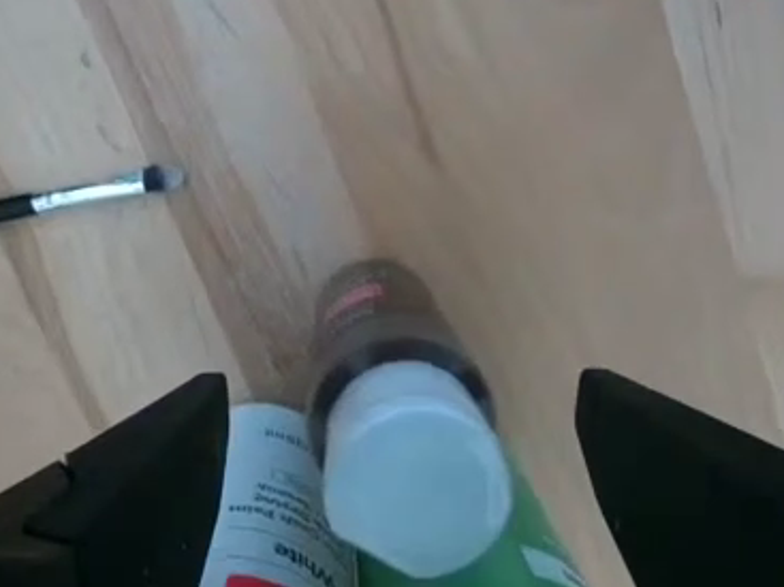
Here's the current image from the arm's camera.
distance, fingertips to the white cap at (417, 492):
2 centimetres
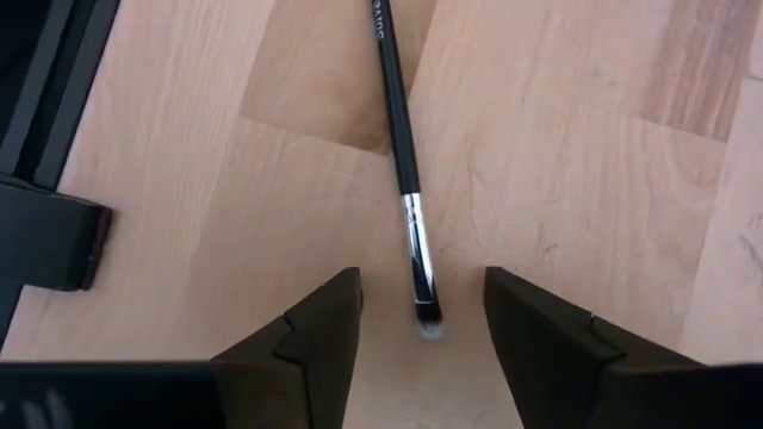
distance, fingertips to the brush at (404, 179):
3 centimetres
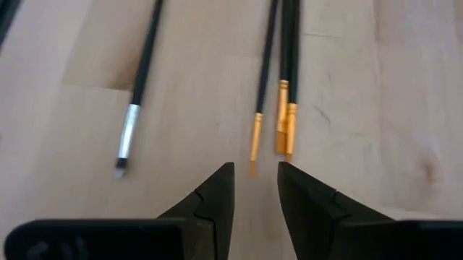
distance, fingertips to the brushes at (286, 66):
7 centimetres
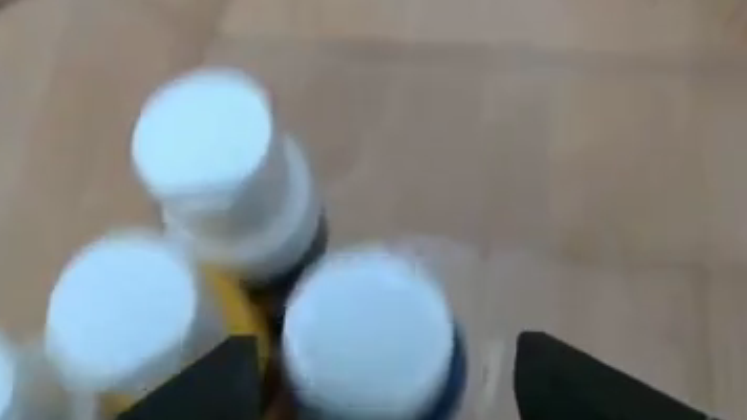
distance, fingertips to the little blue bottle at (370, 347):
1 centimetre
